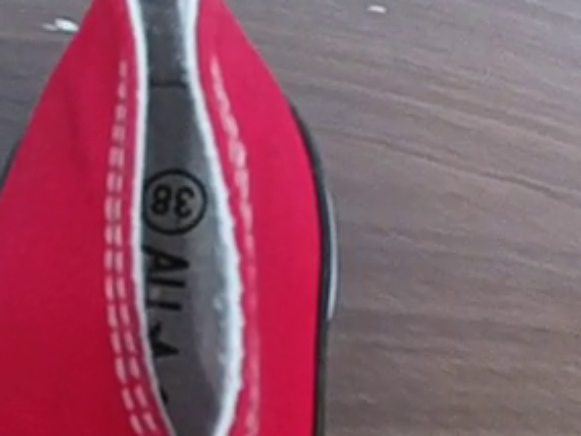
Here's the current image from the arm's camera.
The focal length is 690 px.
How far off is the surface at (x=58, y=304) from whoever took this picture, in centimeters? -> Approximately 7.7 centimeters.
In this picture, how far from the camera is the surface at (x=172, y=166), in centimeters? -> Approximately 8.5 centimeters.
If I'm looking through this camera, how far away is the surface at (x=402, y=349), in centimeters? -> Approximately 21.2 centimeters.
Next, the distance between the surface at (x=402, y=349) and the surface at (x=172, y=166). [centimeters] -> Approximately 14.5 centimeters.
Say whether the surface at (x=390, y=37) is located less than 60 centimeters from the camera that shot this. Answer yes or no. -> Yes.
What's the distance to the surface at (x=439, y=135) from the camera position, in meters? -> Approximately 0.270 meters.
